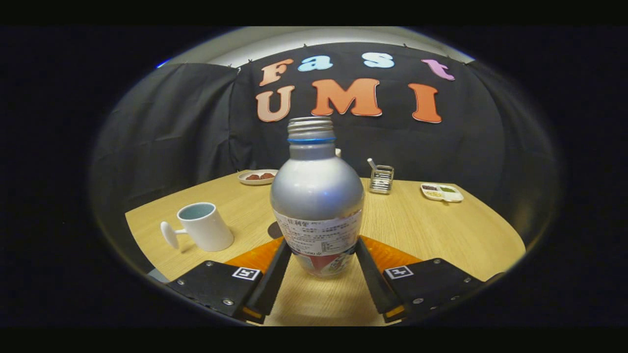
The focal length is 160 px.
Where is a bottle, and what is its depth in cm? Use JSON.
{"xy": [317, 189], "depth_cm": 9.1}
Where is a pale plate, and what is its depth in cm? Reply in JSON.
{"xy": [262, 182], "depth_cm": 66.5}
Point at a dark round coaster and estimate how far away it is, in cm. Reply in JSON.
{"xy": [275, 233], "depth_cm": 32.9}
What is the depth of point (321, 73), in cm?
71.9
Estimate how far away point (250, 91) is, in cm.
89.8
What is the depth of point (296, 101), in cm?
84.3
